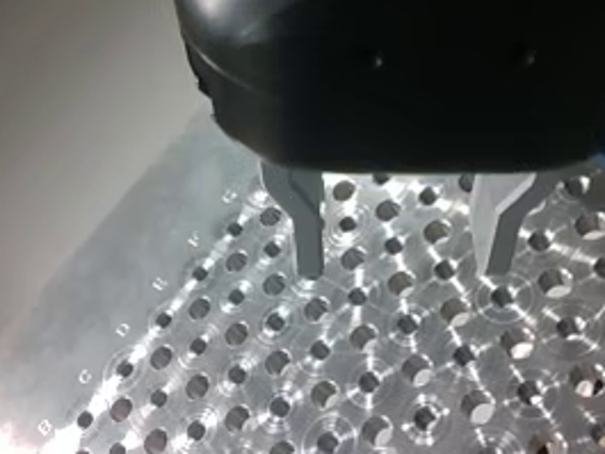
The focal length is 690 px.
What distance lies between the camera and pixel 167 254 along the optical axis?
0.255 metres

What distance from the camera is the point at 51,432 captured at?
0.768ft

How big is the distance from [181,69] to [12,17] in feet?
2.538

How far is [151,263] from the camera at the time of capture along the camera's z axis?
257 mm

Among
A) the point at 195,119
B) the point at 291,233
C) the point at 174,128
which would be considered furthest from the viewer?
the point at 174,128

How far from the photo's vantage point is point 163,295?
0.245 m

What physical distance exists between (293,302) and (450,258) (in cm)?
5.2

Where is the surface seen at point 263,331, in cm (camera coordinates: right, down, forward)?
(-1.2, 3.3, 21.8)

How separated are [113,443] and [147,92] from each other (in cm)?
136.4

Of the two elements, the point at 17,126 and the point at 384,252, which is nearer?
the point at 384,252

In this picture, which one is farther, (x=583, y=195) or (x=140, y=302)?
(x=140, y=302)

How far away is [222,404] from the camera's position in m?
0.211

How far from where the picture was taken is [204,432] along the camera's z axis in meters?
0.208

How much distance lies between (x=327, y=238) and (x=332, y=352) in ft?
0.132

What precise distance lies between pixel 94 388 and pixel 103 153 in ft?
4.222

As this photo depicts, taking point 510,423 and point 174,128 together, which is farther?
point 174,128

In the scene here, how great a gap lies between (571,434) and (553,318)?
1.21 inches

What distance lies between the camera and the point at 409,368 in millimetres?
190

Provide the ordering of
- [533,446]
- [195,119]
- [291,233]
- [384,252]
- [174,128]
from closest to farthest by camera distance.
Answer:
[533,446], [384,252], [291,233], [195,119], [174,128]

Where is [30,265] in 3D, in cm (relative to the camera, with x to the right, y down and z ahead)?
(-51.9, 7.5, 137.1)

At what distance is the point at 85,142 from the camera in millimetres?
1511

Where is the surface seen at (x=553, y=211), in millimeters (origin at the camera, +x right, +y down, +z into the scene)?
(72, -5, 195)

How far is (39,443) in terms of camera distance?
23.3cm
